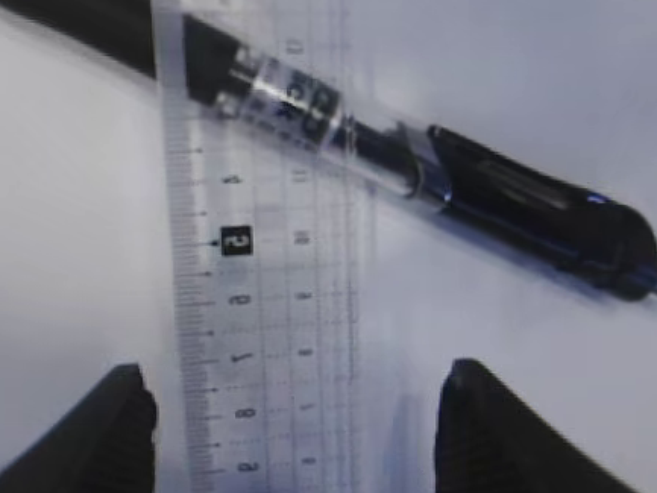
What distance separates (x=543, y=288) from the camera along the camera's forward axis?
0.148 metres

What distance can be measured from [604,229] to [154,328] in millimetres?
83

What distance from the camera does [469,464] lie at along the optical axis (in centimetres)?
10.3

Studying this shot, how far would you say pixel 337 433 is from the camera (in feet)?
0.435

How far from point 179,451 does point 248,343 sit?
1.21 inches

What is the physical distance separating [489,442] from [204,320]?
0.052 metres

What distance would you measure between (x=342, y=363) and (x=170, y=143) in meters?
0.048

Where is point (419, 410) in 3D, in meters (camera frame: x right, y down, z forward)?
(0.018, 0.032, 0.149)

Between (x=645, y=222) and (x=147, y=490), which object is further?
(x=645, y=222)

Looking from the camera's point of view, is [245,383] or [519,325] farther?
[519,325]

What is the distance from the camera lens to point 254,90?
0.118m

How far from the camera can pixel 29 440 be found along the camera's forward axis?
13.5cm

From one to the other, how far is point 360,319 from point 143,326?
0.040 m

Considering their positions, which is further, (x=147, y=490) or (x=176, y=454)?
(x=176, y=454)

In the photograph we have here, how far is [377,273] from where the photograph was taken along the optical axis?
0.461ft

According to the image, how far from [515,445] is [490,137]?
2.56 inches

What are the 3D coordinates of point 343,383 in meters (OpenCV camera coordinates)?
(0.003, 0.024, 0.131)

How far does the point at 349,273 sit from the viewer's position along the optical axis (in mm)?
136

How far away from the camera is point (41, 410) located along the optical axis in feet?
0.440

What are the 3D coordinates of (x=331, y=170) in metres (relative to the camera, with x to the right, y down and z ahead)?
(0.001, -0.013, 0.126)

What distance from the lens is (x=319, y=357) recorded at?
12.9 centimetres
